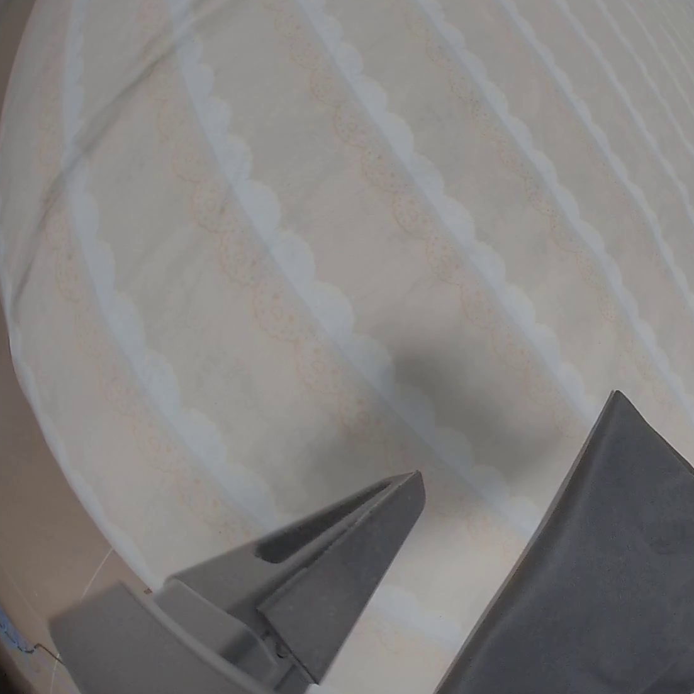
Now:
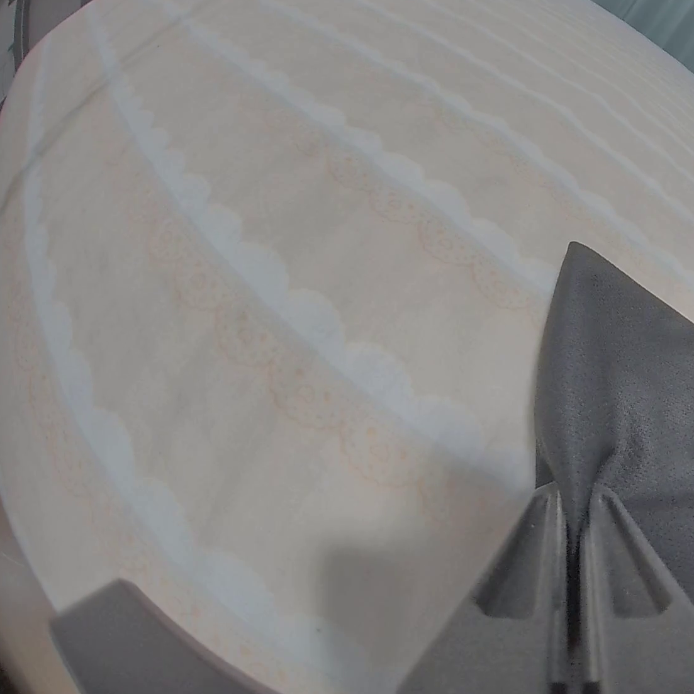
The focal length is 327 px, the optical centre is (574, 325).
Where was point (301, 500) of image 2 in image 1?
[444, 559]
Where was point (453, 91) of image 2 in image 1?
[566, 188]
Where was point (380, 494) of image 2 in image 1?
[485, 553]
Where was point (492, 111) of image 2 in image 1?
[593, 221]
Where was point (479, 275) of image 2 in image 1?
[556, 416]
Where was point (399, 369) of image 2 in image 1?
[503, 485]
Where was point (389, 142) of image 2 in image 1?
[508, 271]
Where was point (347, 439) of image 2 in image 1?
[472, 526]
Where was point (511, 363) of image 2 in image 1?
[562, 478]
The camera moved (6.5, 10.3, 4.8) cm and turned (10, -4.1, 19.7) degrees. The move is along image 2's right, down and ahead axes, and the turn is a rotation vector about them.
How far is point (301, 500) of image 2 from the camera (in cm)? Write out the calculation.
Match in image 1: (444, 559)
Lens distortion: too large to triangulate
Depth by eye ≈ 6.6 cm
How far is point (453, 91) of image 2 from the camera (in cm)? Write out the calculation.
Match in image 1: (566, 188)
Lens distortion: too large to triangulate
Depth by eye ≈ 17.9 cm
